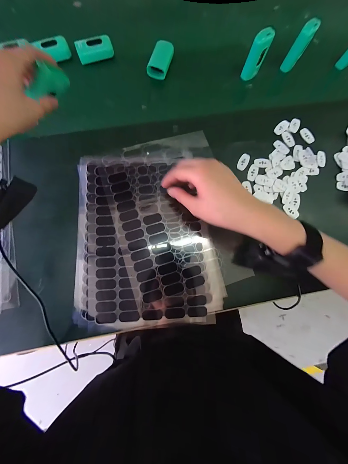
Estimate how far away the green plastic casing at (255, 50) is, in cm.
31.9
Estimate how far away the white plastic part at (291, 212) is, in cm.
30.4
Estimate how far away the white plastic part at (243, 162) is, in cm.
31.0
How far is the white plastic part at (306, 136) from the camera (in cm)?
32.3
